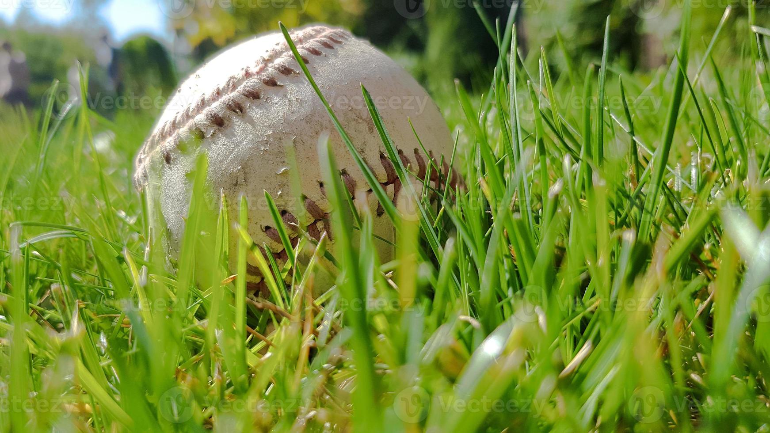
Q: How long is the baseball at <278, 120> in actual size?
A: Roughly 0.069 m at its longest.
Q: Report the depth value at the baseball at <278, 120>.
A: It's 0.138 m away.
